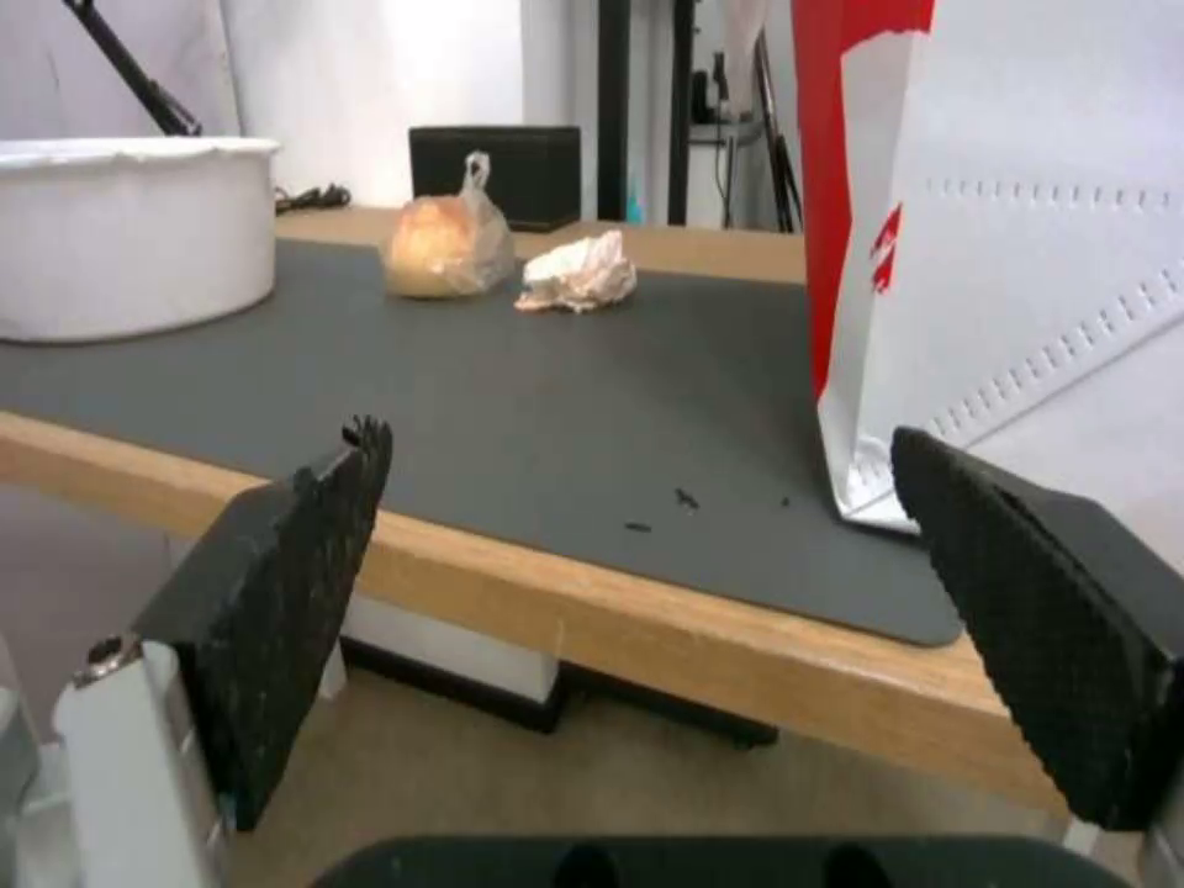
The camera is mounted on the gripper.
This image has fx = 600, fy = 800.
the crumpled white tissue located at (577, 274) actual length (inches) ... 4
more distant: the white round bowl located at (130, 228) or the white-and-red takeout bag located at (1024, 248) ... white round bowl
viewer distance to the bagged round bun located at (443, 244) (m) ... 0.48
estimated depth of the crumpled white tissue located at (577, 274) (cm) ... 46
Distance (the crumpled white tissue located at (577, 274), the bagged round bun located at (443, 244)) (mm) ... 112
